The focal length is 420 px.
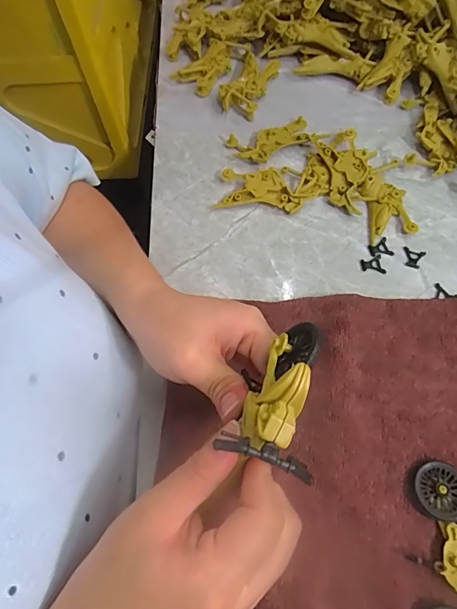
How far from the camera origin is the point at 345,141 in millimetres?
447

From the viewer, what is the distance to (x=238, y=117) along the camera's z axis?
49.5cm

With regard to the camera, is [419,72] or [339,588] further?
[419,72]

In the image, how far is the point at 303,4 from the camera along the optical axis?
49.2 centimetres

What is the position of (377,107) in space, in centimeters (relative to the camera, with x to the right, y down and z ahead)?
(18.4, -24.4, 49.6)

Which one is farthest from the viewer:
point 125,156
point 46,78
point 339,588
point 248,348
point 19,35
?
point 125,156

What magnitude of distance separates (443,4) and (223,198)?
376 mm

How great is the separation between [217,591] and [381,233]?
1.097 feet

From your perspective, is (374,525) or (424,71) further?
(424,71)

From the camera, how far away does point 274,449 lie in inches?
7.73

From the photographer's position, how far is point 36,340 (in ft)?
0.78

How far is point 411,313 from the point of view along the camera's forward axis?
37.0 centimetres

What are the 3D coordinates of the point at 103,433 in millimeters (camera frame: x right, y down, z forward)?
(-77, 79, 268)

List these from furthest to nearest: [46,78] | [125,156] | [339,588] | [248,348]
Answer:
[125,156] → [46,78] → [339,588] → [248,348]

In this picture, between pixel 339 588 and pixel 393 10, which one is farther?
pixel 393 10

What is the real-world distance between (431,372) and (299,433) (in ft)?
0.40

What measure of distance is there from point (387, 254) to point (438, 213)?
77mm

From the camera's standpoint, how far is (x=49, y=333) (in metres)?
0.25

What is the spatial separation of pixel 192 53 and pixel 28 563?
1.841 feet

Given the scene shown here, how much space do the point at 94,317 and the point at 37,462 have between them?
0.09 metres

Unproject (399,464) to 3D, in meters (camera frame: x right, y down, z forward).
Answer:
(0.126, 0.117, 0.319)

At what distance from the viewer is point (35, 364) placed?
0.23 metres

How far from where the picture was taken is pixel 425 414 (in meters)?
0.33
